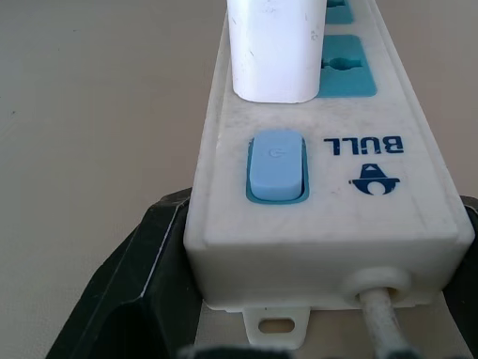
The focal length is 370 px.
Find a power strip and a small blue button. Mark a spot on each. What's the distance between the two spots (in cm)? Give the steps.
Power strip: at (377, 219), depth: about 6.9 cm
Small blue button: at (277, 159), depth: about 7.6 cm
Difference across the image: about 2.2 cm
Depth difference = 7.6 - 6.9 = 0.7 cm
Total distance = sqrt(difference across the image^2 + depth difference^2) = sqrt(2.2^2 + 0.7^2) = 2.3 cm
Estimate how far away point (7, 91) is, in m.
0.160
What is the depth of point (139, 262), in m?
0.063
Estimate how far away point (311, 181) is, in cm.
7.6
